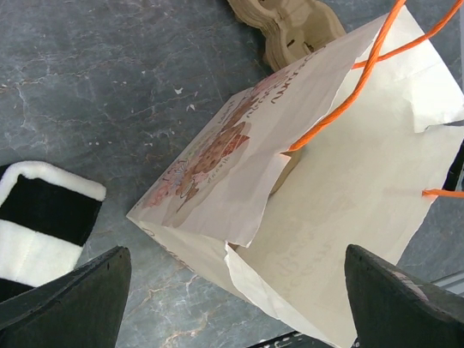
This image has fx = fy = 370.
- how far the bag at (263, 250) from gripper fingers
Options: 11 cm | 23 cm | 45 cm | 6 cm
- 23 cm
